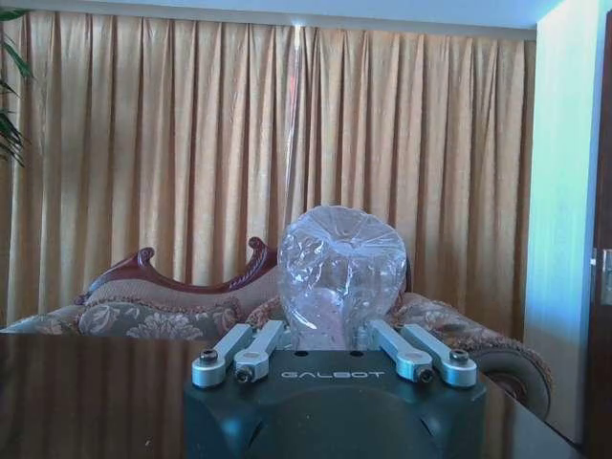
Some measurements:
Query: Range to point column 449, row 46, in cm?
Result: 254 cm
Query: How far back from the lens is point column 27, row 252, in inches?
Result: 96 in
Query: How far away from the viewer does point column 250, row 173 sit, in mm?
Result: 2469 mm
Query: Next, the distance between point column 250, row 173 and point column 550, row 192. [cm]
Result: 174 cm
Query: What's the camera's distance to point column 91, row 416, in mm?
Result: 452 mm
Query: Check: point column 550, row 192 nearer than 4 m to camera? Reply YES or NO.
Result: YES
